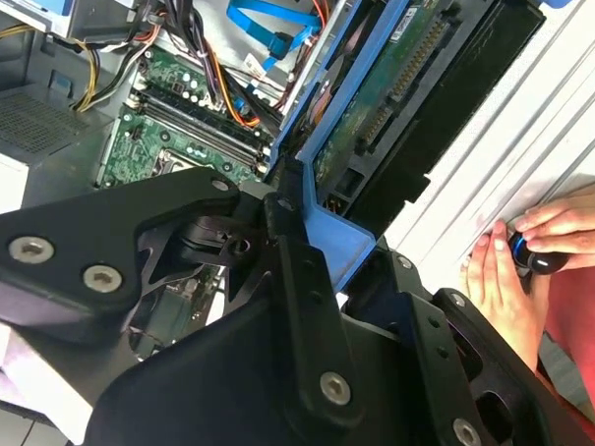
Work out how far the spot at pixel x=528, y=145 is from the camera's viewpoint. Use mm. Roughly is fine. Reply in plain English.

That's 439 mm.

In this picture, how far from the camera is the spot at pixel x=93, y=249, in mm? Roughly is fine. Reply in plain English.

Around 74 mm.

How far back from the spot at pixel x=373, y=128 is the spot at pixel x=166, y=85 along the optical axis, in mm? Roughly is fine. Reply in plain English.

280 mm more distance.

